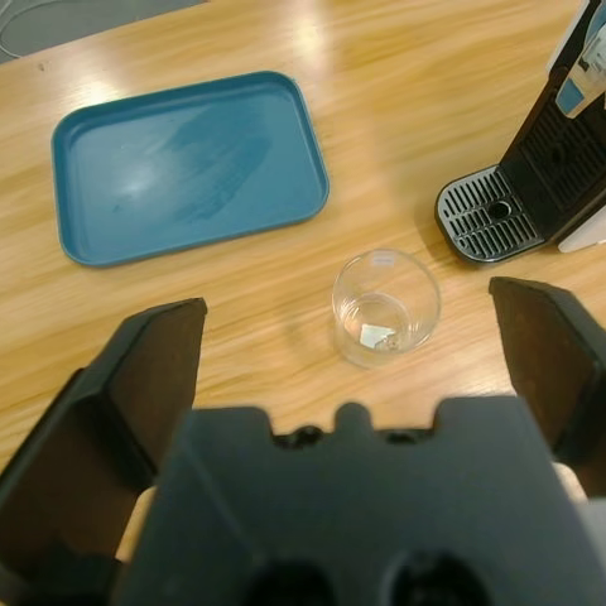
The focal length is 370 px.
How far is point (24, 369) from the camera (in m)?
0.302
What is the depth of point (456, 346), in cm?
31.9
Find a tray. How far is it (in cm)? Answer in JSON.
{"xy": [205, 163], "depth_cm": 35.5}
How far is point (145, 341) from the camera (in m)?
0.087
